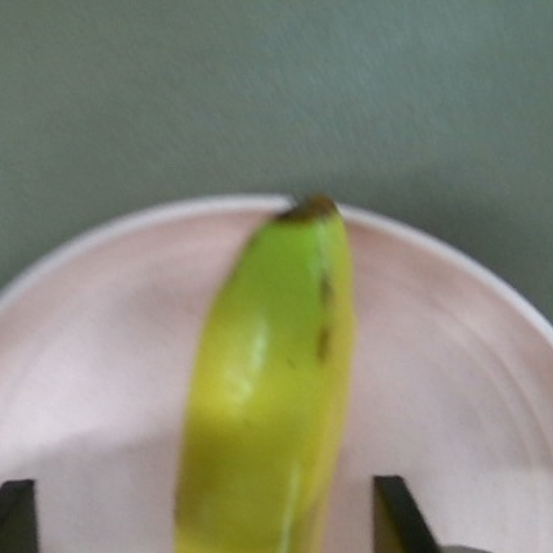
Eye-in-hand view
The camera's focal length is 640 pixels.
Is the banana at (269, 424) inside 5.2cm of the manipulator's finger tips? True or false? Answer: true
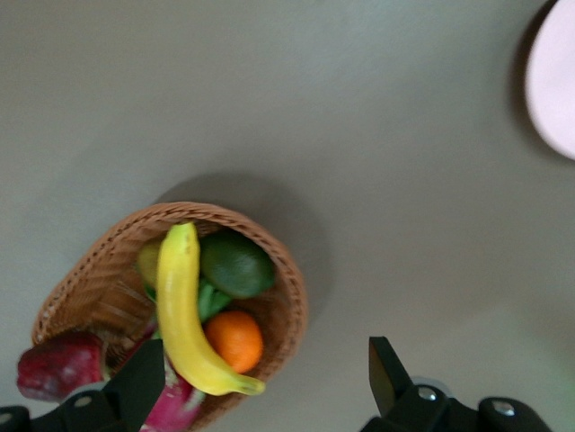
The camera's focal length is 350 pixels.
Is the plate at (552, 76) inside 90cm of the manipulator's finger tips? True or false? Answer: true
